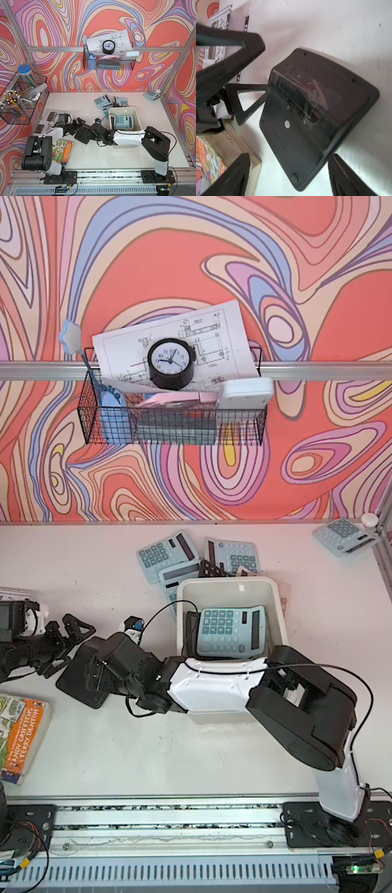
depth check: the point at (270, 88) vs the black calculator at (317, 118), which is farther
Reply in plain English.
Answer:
The point at (270, 88), it's more distant.
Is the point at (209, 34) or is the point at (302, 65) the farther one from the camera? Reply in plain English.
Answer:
It would be the point at (302, 65).
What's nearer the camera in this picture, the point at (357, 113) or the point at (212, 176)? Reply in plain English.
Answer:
The point at (357, 113) is closest.
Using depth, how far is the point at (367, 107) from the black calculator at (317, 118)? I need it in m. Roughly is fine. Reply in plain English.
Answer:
It's about 0.05 m.
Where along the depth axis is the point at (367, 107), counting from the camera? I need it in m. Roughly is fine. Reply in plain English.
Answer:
Approximately 0.10 m.
